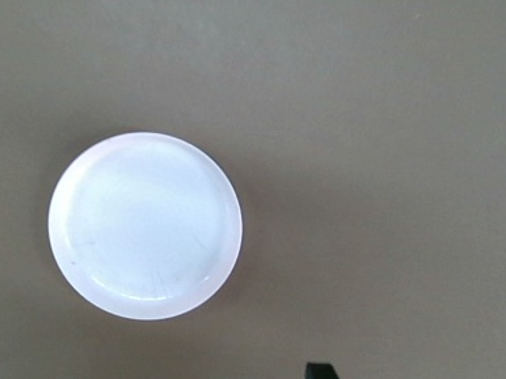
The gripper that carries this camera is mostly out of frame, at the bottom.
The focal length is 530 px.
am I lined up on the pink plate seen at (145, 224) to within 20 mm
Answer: no
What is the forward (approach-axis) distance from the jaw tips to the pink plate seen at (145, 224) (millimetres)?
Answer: 347
